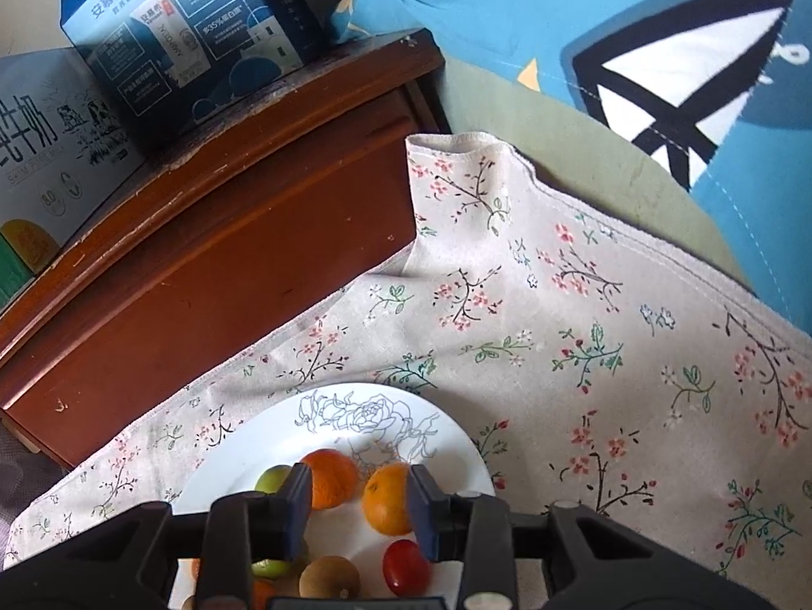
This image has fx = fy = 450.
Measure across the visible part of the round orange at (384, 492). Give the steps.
Actual size ≈ 3.3 cm
Edge pixels: (383, 466), (387, 536)
Size in pixels = √((387 − 383)² + (536 − 466)²) = 70 px
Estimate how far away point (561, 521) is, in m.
0.078
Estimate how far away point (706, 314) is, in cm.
12.7
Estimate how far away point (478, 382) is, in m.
0.243
